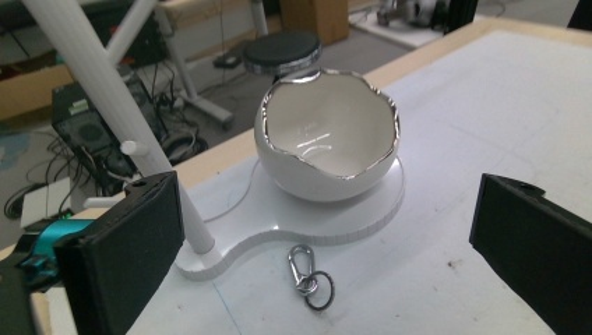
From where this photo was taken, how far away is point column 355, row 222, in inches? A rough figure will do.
11 inches.
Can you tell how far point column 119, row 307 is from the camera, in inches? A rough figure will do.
2 inches.
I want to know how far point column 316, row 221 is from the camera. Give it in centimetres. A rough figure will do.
29 centimetres.
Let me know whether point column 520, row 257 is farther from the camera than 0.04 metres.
Yes.
